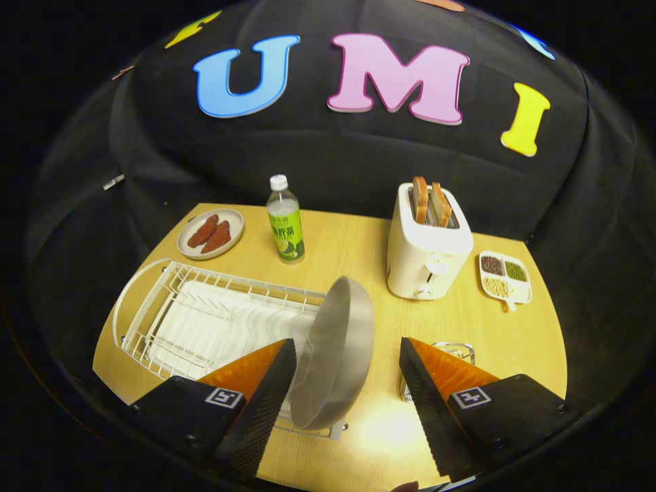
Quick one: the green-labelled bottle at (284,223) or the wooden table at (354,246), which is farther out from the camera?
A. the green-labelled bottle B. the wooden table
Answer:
B.
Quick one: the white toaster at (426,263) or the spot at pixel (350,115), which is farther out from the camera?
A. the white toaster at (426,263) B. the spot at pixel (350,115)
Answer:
B.
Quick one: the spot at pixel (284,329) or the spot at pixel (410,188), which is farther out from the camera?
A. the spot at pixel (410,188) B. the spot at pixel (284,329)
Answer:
A.
